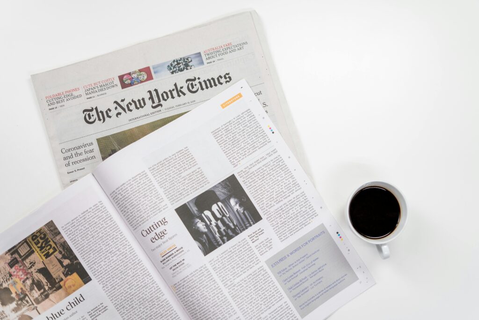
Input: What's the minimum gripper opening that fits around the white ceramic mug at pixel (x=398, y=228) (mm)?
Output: 87 mm
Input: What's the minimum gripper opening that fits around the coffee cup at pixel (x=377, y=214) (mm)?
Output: 91 mm
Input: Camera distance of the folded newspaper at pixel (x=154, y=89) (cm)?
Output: 68.9 cm
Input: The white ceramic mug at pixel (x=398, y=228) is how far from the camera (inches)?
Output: 25.5 in
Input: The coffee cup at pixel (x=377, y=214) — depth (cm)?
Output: 65.4 cm
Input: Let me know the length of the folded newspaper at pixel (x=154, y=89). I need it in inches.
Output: 14.3 in
